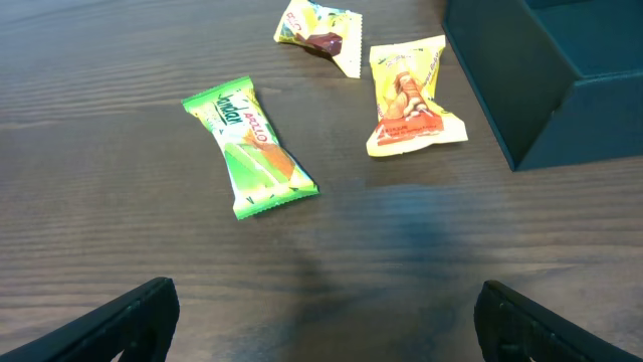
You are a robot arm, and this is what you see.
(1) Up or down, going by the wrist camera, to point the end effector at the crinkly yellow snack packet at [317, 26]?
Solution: up
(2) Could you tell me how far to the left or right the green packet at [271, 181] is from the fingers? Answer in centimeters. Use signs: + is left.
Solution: 3.3
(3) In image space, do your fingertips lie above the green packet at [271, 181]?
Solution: no
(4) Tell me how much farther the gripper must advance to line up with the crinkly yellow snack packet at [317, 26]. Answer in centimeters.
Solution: 25.2
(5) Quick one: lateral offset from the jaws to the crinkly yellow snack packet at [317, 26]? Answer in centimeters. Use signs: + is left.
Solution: 0.5
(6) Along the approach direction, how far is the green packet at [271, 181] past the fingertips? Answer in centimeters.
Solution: 12.0
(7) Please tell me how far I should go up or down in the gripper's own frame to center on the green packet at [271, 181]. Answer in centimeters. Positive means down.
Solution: 2.1
